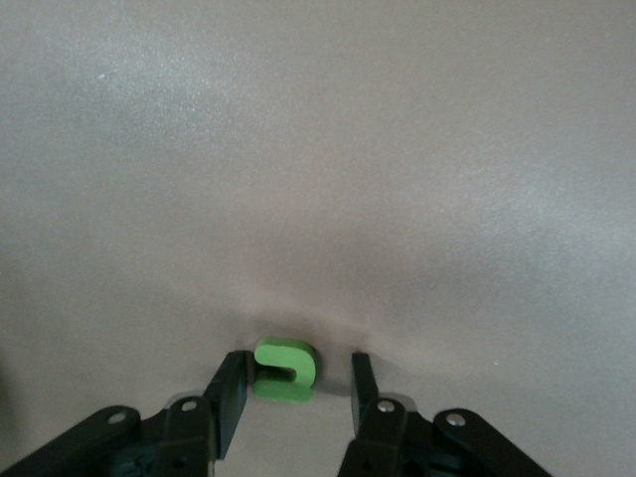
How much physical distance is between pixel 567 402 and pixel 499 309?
2.02 inches

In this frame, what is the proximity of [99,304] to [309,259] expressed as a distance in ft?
0.28

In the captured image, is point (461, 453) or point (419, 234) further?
point (419, 234)

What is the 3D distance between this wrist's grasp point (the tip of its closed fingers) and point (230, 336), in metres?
0.04

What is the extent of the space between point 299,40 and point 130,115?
68 millimetres

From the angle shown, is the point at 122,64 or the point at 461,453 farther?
the point at 122,64

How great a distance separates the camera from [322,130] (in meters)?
0.14

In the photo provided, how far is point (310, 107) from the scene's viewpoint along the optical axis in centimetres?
14.0

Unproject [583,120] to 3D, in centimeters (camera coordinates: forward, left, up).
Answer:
(14.0, -9.6, 4.5)

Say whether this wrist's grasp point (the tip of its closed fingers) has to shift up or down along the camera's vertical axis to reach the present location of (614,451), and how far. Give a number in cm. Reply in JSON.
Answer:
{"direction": "down", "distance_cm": 2.6}

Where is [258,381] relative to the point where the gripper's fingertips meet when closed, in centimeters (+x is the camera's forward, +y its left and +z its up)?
(-1.3, 1.4, 0.8)

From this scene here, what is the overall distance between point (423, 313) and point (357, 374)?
0.04 metres

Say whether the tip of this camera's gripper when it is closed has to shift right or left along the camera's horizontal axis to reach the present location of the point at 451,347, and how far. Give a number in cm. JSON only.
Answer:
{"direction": "right", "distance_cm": 6.3}

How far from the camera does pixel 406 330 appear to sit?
0.15 m

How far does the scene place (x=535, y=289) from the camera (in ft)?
0.49

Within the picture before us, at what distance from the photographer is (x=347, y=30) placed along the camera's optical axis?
0.444 ft

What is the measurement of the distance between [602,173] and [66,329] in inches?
8.57

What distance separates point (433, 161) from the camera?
0.468ft

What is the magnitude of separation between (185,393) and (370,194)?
0.361ft

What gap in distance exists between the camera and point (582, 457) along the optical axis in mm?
162

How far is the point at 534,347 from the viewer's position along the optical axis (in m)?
0.15

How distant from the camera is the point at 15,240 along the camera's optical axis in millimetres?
149

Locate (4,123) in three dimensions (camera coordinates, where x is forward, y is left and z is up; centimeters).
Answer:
(14.2, 11.8, 4.4)

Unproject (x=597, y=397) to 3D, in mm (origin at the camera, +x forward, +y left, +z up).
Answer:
(158, -114, -64)
